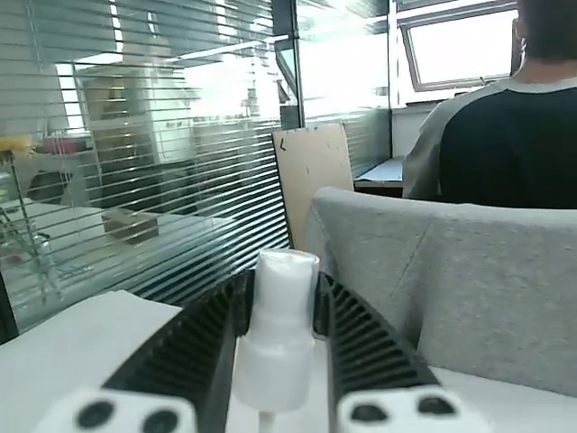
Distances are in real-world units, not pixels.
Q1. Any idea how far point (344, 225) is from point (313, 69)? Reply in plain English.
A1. Point (344, 225) and point (313, 69) are 129.8 cm apart.

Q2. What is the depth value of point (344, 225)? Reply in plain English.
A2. Measured from the camera, point (344, 225) is 50.3 cm away.

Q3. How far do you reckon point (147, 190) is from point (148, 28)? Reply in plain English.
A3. The distance separating point (147, 190) and point (148, 28) is roughly 35.8 cm.

